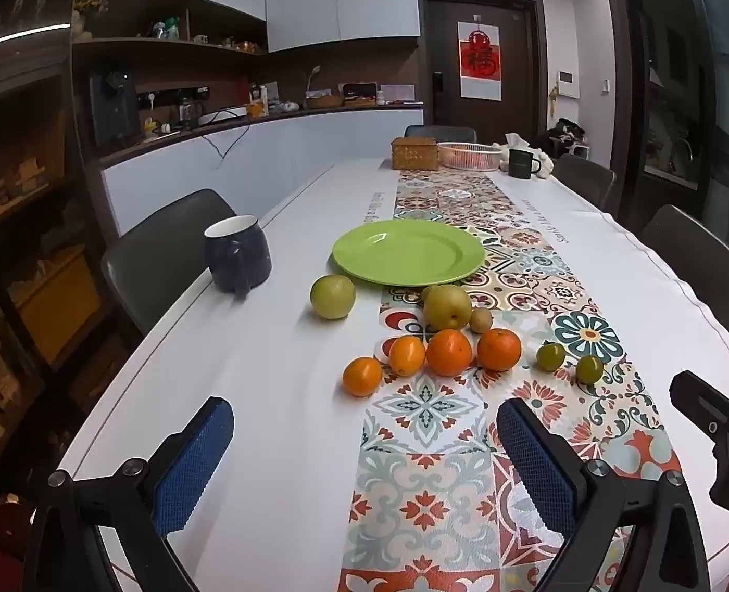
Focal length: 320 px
how far the green plate located at (408, 251) from the patterned runner located at (421, 476) roughly 344 millimeters
Work out whether the green plate located at (408, 251) or the green apple located at (332, 297) is the more distant one. the green plate
From the wicker box located at (414, 154), how far is the dark mug located at (237, 256)? roughly 829 millimeters
Is the white table located at (275, 424) further away from the camera than the pink basket located at (468, 155)? no
From the camera, how far is the wicker box located at (414, 154)? roughly 998 millimeters
How much farther than the grey chair located at (161, 253) is the black mug located at (523, 163) from the camera? roughly 467 millimeters
The kiwi located at (481, 319): less than 100 millimeters from camera? no
